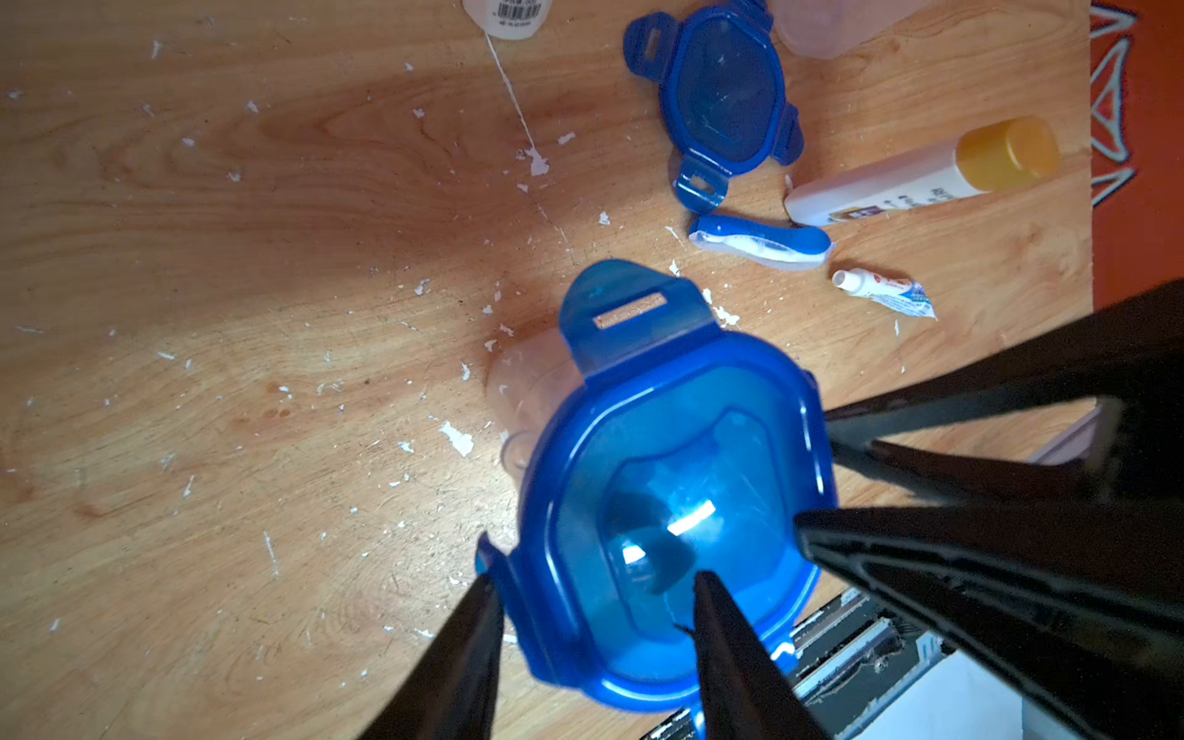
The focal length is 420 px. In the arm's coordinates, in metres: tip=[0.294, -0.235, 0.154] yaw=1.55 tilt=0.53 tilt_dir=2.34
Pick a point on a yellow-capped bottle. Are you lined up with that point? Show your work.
Yellow-capped bottle: at (916, 172)
Going straight down, the gripper lands at: (599, 593)
Error right in the picture ≈ 0.185 m
Error up in the picture ≈ 0.122 m
Picture right, in the arm's axes = (cos(yaw), sin(yaw)) = (cos(1.55), sin(1.55)) = (0.021, 1.000)
Picture up, in the arm's axes = (-sin(yaw), cos(yaw)) = (-1.000, 0.021)
Move = error right × picture right + error up × picture up = 0.185 × (0.021, 1.000) + 0.122 × (-1.000, 0.021) = (-0.118, 0.188) m
Target = tip + move = (0.294, -0.235) + (-0.118, 0.188) = (0.176, -0.047) m
Length of the move = √((-0.118)² + 0.188²) = 0.222 m
Lined up (within 0.02 m)? 0.222 ≥ 0.02, so no
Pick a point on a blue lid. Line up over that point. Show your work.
Blue lid: at (672, 487)
Going straight down, the gripper lands at: (599, 593)
Error right in the picture ≈ 0.018 m
Error up in the picture ≈ 0.022 m
Picture right, in the arm's axes = (cos(yaw), sin(yaw)) = (cos(1.55), sin(1.55)) = (0.021, 1.000)
Picture up, in the arm's axes = (-sin(yaw), cos(yaw)) = (-1.000, 0.021)
Move = error right × picture right + error up × picture up = 0.018 × (0.021, 1.000) + 0.022 × (-1.000, 0.021) = (-0.022, 0.018) m
Target = tip + move = (0.294, -0.235) + (-0.022, 0.018) = (0.272, -0.217) m
Length of the move = √((-0.022)² + 0.018²) = 0.028 m
Lined up to begin with (within 0.02 m)? 0.028 ≥ 0.02, so no
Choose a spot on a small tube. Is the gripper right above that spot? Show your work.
Small tube: at (884, 295)
Going straight down, the gripper lands at: (599, 593)
Error right in the picture ≈ 0.267 m
Error up in the picture ≈ 0.071 m
Picture right, in the arm's axes = (cos(yaw), sin(yaw)) = (cos(1.55), sin(1.55)) = (0.021, 1.000)
Picture up, in the arm's axes = (-sin(yaw), cos(yaw)) = (-1.000, 0.021)
Move = error right × picture right + error up × picture up = 0.267 × (0.021, 1.000) + 0.071 × (-1.000, 0.021) = (-0.065, 0.268) m
Target = tip + move = (0.294, -0.235) + (-0.065, 0.268) = (0.229, 0.033) m
Length of the move = √((-0.065)² + 0.268²) = 0.276 m
Lined up (within 0.02 m)? 0.276 ≥ 0.02, so no
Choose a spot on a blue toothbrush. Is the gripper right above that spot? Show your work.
Blue toothbrush: at (763, 241)
Going straight down, the gripper lands at: (599, 593)
Error right in the picture ≈ 0.159 m
Error up in the picture ≈ 0.100 m
Picture right, in the arm's axes = (cos(yaw), sin(yaw)) = (cos(1.55), sin(1.55)) = (0.021, 1.000)
Picture up, in the arm's axes = (-sin(yaw), cos(yaw)) = (-1.000, 0.021)
Move = error right × picture right + error up × picture up = 0.159 × (0.021, 1.000) + 0.100 × (-1.000, 0.021) = (-0.097, 0.161) m
Target = tip + move = (0.294, -0.235) + (-0.097, 0.161) = (0.197, -0.074) m
Length of the move = √((-0.097)² + 0.161²) = 0.188 m
Lined up (within 0.02 m)? 0.188 ≥ 0.02, so no
